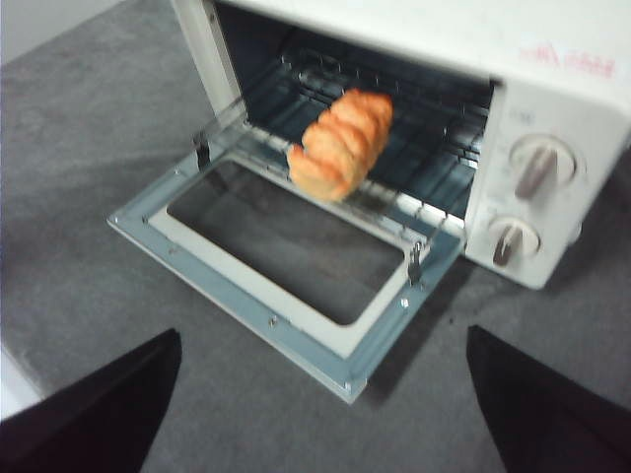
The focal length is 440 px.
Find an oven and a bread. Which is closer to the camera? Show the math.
Oven: at (552, 100), depth ≈ 23.2 cm
Bread: at (341, 144), depth ≈ 33.9 cm
Depths: 23.2 < 33.9
Closer: oven
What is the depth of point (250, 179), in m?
0.500
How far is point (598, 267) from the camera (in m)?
0.385
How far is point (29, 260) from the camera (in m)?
0.460
